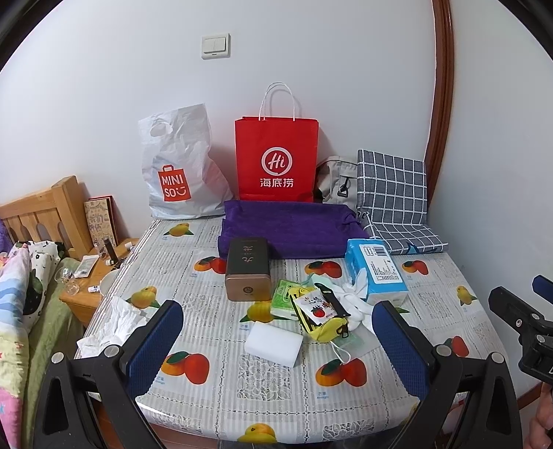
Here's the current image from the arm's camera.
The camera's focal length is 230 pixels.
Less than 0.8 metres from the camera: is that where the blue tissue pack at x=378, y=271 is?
Yes

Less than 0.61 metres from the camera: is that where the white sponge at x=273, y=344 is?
Yes

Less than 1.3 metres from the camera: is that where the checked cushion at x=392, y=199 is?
Yes

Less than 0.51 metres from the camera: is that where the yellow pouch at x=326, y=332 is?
Yes

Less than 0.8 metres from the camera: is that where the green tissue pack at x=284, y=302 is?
Yes

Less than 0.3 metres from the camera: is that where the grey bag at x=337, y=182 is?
No

